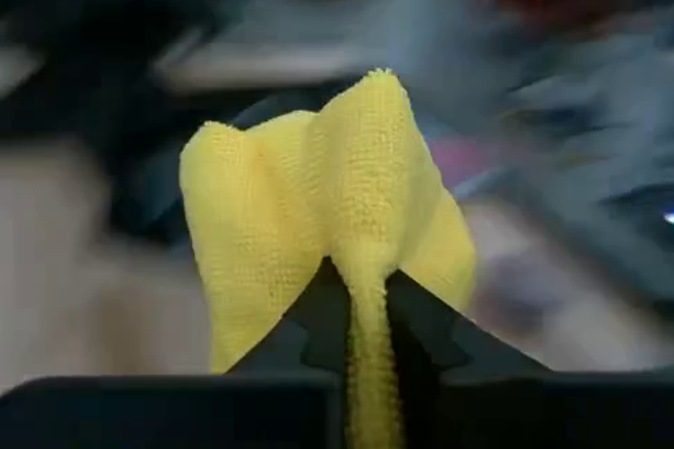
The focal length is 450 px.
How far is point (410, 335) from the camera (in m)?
0.069
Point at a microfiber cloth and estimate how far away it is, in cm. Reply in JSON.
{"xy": [314, 187], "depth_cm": 10.4}
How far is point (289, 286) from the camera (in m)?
0.100
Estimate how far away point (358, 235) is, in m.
0.092
